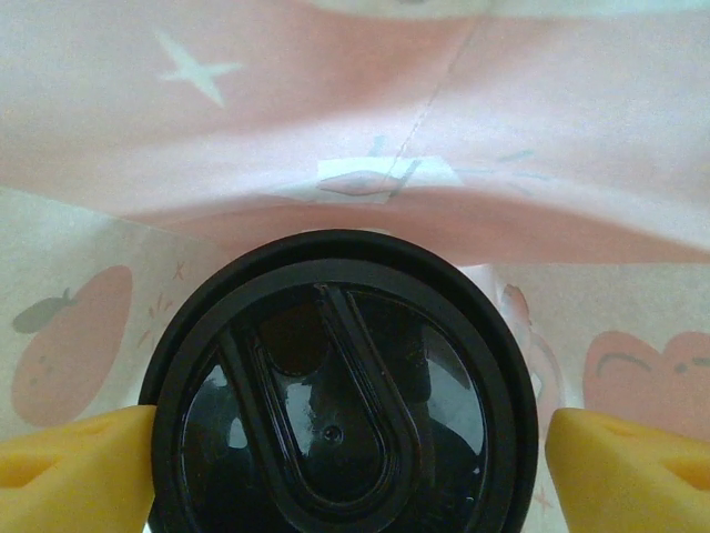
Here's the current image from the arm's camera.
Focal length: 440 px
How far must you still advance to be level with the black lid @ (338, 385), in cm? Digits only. 0.8
